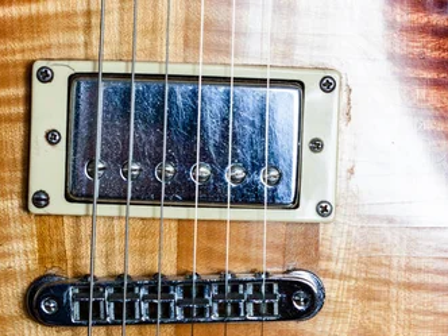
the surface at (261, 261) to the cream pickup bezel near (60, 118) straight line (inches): 3
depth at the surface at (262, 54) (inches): 15
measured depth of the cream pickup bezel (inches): 15
